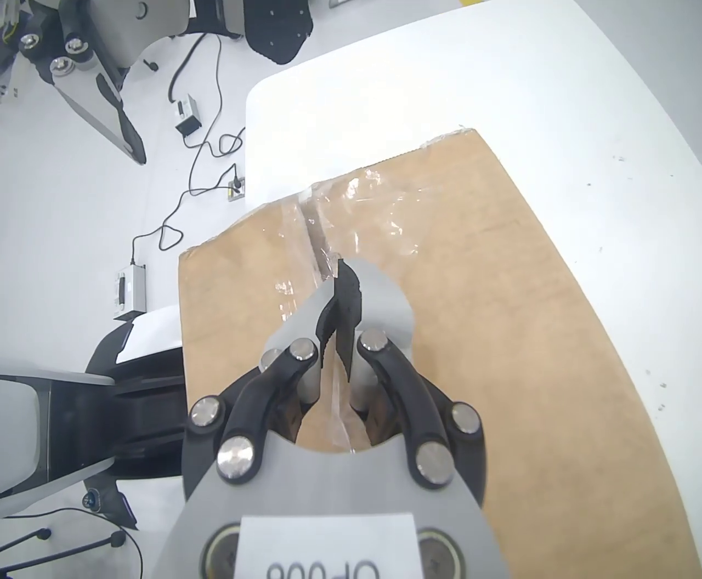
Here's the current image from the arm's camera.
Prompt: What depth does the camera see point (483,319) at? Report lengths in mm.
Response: 132

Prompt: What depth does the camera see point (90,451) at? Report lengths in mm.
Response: 559

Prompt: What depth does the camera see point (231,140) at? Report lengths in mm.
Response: 1357

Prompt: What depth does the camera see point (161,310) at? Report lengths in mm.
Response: 753

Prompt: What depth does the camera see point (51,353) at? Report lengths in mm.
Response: 1279

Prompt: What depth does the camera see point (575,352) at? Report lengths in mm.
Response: 117

